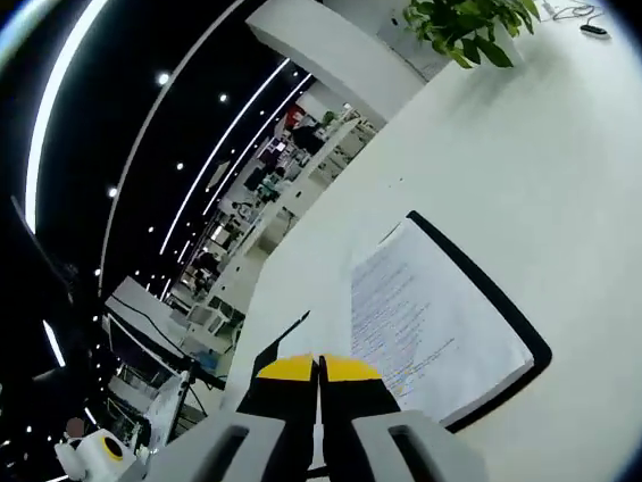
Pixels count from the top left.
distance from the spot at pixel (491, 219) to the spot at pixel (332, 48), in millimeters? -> 2785 mm
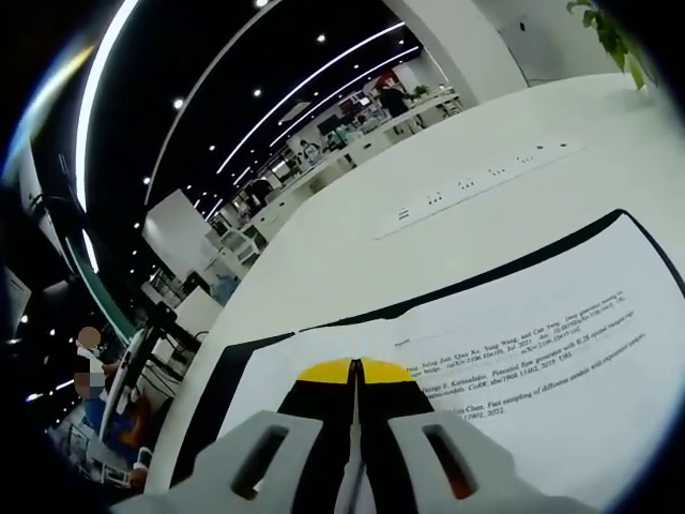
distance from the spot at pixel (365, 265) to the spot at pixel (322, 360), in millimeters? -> 112 mm
